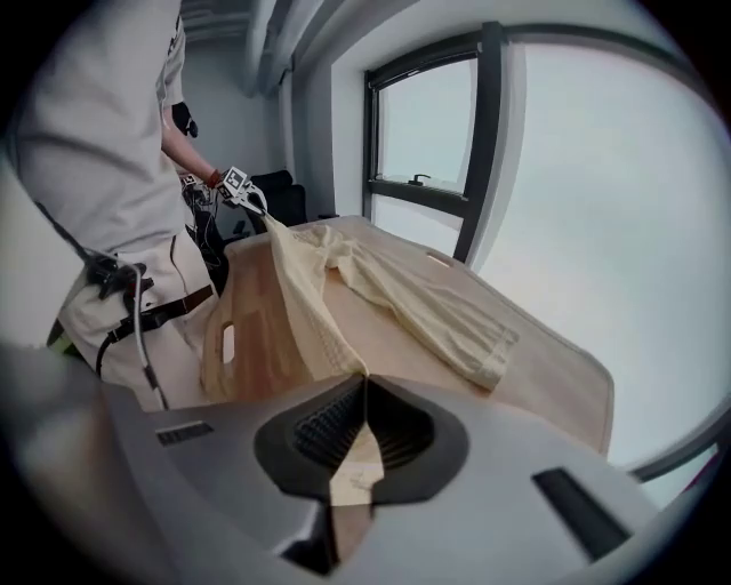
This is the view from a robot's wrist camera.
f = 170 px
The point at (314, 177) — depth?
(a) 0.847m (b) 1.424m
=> (b)
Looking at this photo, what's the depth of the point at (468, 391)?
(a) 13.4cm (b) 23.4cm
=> (b)
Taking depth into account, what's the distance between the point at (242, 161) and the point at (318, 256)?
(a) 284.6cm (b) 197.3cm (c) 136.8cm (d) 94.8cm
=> (b)
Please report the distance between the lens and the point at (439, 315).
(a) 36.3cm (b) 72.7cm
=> (a)
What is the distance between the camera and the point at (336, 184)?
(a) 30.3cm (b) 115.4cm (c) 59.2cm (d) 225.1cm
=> (b)
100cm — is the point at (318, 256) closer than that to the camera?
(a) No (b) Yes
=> (b)
